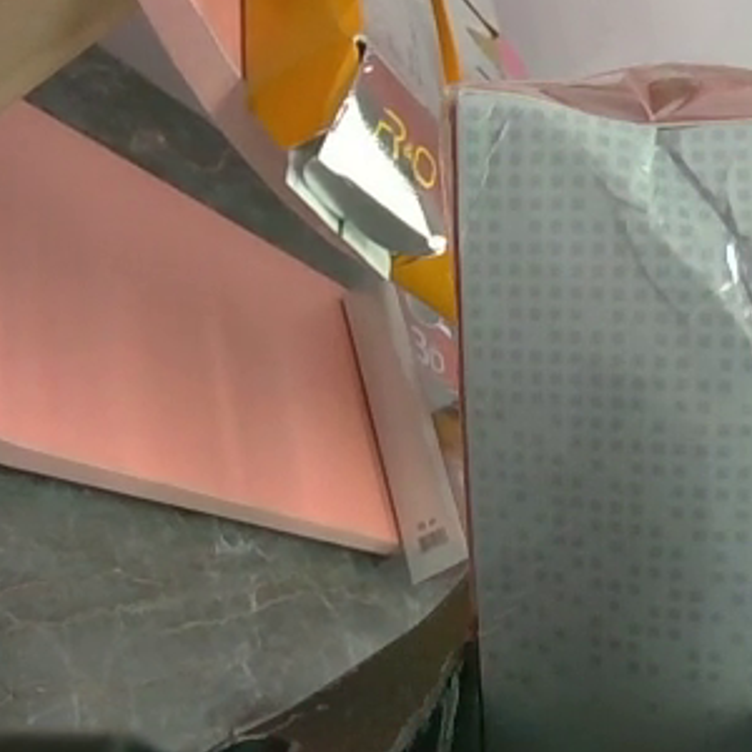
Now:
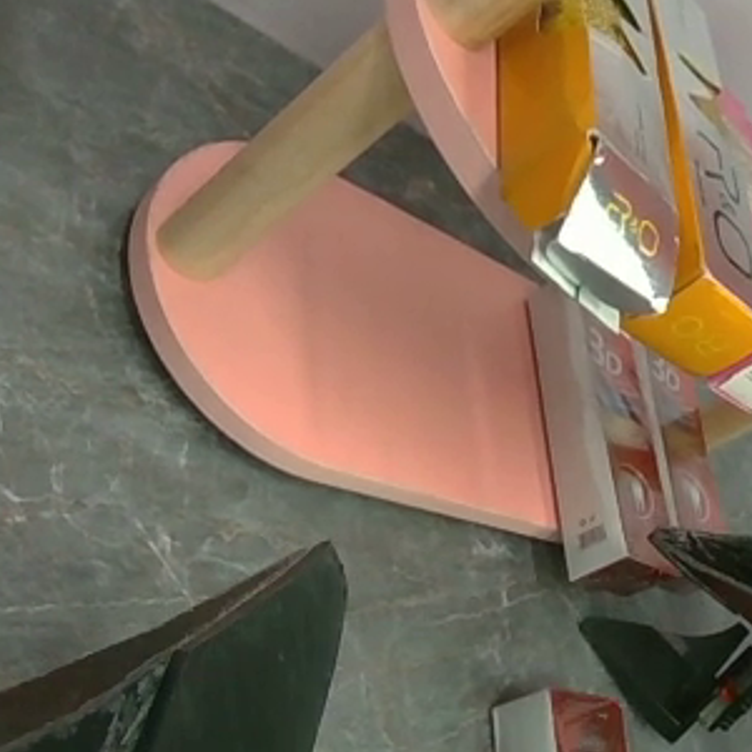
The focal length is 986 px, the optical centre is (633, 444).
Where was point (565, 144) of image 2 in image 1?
[326, 50]
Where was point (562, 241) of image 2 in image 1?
[323, 160]
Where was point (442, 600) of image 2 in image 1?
[177, 606]
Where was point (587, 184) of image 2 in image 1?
[353, 96]
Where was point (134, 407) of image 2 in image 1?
out of view
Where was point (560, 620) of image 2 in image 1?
[318, 624]
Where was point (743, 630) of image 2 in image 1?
hidden
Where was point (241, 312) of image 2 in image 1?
out of view
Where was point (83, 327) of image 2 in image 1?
out of view
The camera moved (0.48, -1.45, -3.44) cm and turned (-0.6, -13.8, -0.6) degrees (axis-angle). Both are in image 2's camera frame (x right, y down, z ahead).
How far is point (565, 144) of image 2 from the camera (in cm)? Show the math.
Match in image 1: (326, 50)
Lens distortion: small
Corrected for the turn = (326, 50) rotated by (0.6, 13.8, 0.6) degrees = (576, 53)
Parallax in y = 53 - 144 = -91 px
Pixels from centre = 53 - 444 = -391 px
Depth = (focal length × move down - pixels from centre × move ahead) / parallax = (986 × (-1.45) - (-391) × (-3.44)) / (-91) = (-1429.7 - 1345.04) / (-91) = -2774.74 / (-91) = 30.5 cm
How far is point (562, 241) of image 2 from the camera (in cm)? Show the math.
Match in image 1: (323, 160)
Lens distortion: small
Corrected for the turn = (323, 160) rotated by (0.6, 13.8, 0.6) degrees = (572, 160)
Parallax in y = 160 - 241 = -81 px
Pixels from centre = 160 - 444 = -284 px
Depth = (focal length × move down - pixels from centre × move ahead) / parallax = (986 × (-1.45) - (-284) × (-3.44)) / (-81) = (-1429.7 - 976.96) / (-81) = -2406.66 / (-81) = 29.7 cm
